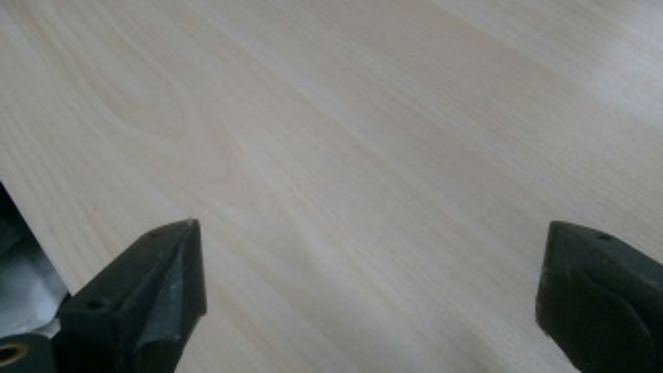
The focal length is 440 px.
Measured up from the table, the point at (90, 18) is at 0.000 meters.
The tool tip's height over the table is 0.032 meters.
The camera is 0.134 meters above the table.
